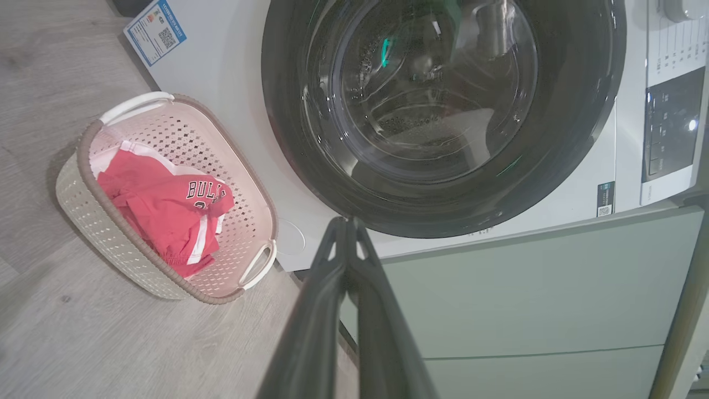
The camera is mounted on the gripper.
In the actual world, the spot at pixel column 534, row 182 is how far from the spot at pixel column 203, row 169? around 22.9 inches
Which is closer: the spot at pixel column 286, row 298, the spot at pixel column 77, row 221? the spot at pixel column 77, row 221
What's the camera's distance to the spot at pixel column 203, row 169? around 20.4 inches
